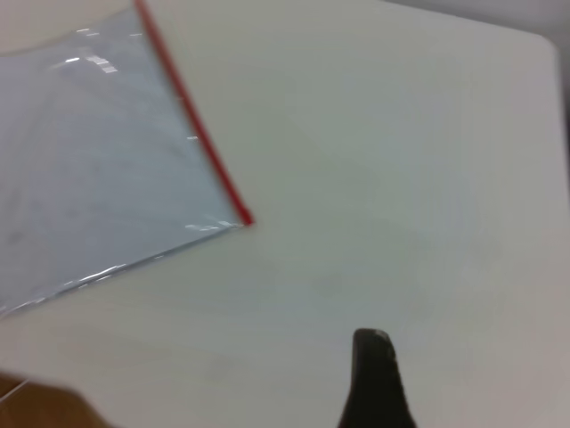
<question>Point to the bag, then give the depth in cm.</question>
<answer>(x=99, y=152), 57.4 centimetres</answer>
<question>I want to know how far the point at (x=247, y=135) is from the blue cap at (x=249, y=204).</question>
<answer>I don't see any blue cap in this image.</answer>
